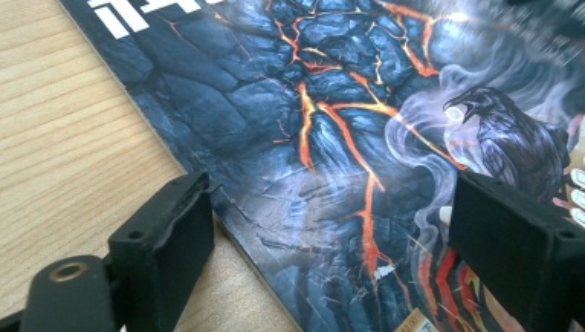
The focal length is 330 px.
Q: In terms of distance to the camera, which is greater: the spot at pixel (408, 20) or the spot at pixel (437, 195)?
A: spot at pixel (408, 20)
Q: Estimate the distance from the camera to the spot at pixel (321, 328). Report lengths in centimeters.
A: 8.5
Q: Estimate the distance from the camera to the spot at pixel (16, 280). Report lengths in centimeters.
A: 8.9
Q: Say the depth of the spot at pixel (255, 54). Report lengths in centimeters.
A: 13.4
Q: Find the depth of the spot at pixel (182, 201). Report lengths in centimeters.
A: 7.3
